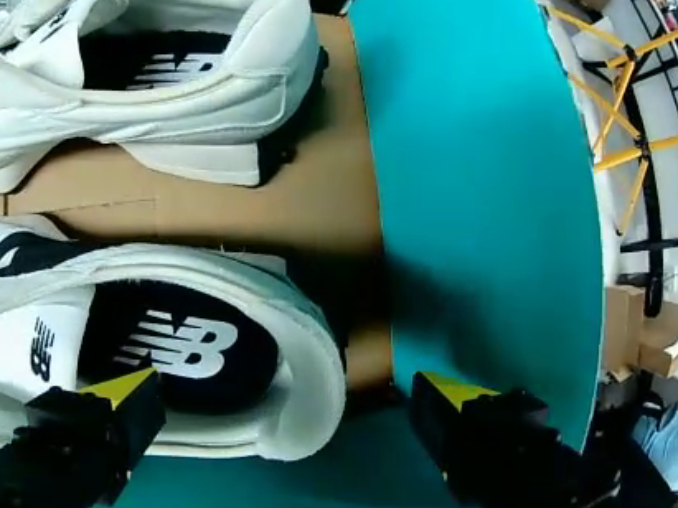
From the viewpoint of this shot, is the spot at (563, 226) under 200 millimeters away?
Yes
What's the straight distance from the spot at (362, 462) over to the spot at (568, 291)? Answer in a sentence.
The spot at (362, 462) and the spot at (568, 291) are 116 millimeters apart.
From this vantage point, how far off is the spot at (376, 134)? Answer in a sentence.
Along the camera's viewing axis, the spot at (376, 134) is 208 millimeters out.
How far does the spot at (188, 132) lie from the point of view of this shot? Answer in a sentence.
Looking through the camera, the spot at (188, 132) is about 130 millimeters away.
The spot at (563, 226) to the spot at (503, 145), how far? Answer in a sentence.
The actual distance between the spot at (563, 226) and the spot at (503, 145) is close to 38 millimeters.
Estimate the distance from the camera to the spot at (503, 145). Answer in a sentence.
The camera is separated from the spot at (503, 145) by 113 millimeters.
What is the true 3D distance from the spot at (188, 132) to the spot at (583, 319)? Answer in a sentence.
The segment joining the spot at (188, 132) and the spot at (583, 319) has a length of 163 millimeters.
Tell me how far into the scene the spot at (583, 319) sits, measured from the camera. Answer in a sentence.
The distance from the camera to the spot at (583, 319) is 88 millimeters.
